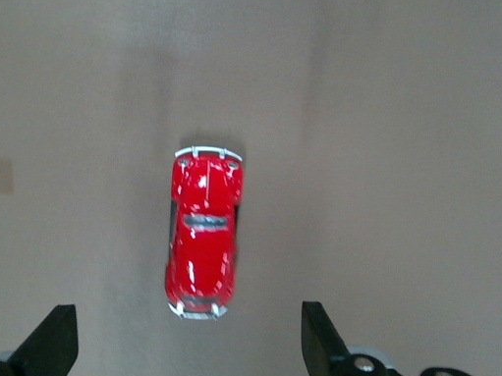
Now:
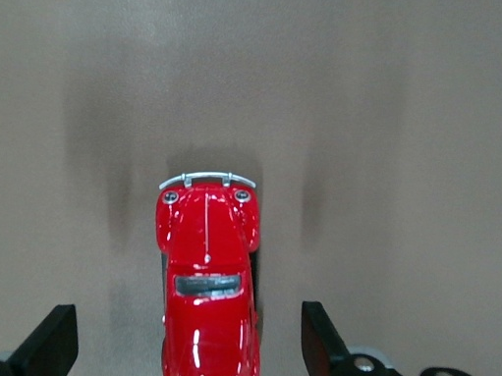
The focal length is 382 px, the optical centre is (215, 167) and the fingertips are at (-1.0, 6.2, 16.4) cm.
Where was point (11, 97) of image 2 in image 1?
[72, 82]
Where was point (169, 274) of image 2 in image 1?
[179, 214]
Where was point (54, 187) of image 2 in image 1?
[97, 149]
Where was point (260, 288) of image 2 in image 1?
[238, 233]
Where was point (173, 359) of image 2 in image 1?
[174, 273]
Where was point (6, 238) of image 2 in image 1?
[56, 183]
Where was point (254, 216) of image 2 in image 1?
[239, 180]
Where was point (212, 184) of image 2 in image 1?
[212, 155]
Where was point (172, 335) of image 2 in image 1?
[176, 256]
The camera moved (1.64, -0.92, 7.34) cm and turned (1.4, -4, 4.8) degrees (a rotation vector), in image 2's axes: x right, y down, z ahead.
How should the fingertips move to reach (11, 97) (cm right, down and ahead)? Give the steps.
In image 1: (72, 82)
Lens distortion: small
With the camera's turn undone = (72, 82) rotated by (-1.4, 4, -4.8) degrees = (96, 104)
Parallax in x = 96 − 11 = 85 px
Pixels from centre = 96 − 215 = -119 px
Depth = (focal length × move right − pixels from centre × move ahead) / parallax = (382 × 1.64 − (-119) × 7.34) / 85 = (626.48 − (-873.46)) / 85 = 1499.94 / 85 = 17.6 cm
Right of the camera = (x − centre x) × depth / focal length = (11 − 215) × 17.6 / 382 = -9.4 cm
Down from the camera = (y − centre y) × depth / focal length = (97 − 167) × 17.6 / 382 = -3.2 cm
Offset = (right, down, depth) − fingertips = (-9.4, -3.2, 17.6) − (-1.0, 6.2, 16.4) = (-8.4, -9.4, 1.2) cm
Between the fingers? no
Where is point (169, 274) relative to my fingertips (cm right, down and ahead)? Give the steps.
In image 1: (179, 214)
Lens distortion: small
With the camera's turn undone = (179, 214) rotated by (-1.4, 4, -4.8) degrees = (210, 225)
Parallax in y = 225 − 274 = -49 px
Pixels from centre = 225 − 167 = 58 px
Depth = (focal length × move down − pixels from centre × move ahead) / parallax = (382 × (-0.92) − 58 × 7.34) / (-49) = (-351.44 − 425.72) / (-49) = -777.16 / (-49) = 15.9 cm
Right of the camera = (x − centre x) × depth / focal length = (169 − 215) × 15.9 / 382 = -1.9 cm
Down from the camera = (y − centre y) × depth / focal length = (274 − 167) × 15.9 / 382 = 4.5 cm
Offset = (right, down, depth) − fingertips = (-1.9, 4.5, 15.9) − (-1.0, 6.2, 16.4) = (-0.9, -1.7, -0.5) cm
Between the fingers? maybe
